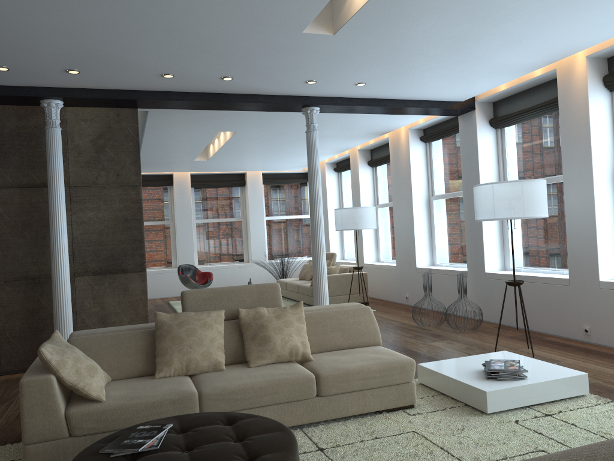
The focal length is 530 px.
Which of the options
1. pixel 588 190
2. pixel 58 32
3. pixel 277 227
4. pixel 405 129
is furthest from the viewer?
pixel 277 227

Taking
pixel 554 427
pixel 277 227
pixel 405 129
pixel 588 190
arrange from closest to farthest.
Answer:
pixel 554 427 < pixel 588 190 < pixel 405 129 < pixel 277 227

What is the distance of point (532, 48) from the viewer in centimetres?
516

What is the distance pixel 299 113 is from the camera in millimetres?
7316

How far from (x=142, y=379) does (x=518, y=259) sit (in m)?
5.26

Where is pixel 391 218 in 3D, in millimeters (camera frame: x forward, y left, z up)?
(10336, -1649, 239)

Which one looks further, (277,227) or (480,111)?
(277,227)

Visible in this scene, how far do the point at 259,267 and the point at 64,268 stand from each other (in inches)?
318

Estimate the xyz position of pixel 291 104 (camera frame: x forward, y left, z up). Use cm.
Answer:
(638, 19, 151)

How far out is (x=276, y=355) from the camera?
386cm

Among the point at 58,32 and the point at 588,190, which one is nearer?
the point at 58,32

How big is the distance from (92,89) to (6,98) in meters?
0.84

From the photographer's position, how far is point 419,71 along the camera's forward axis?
5.70 metres

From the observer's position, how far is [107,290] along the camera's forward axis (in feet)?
19.8

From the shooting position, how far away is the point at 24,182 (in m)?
5.80

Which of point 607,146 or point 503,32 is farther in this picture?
point 607,146

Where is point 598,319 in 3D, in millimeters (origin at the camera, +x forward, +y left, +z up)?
(5530, -3027, -920)

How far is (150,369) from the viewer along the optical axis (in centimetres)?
374

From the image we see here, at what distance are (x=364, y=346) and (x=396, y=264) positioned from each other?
5.81 m

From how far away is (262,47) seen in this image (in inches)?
186

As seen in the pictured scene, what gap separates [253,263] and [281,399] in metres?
10.1

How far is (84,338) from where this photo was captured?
3747mm

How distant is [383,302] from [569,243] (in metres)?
4.36
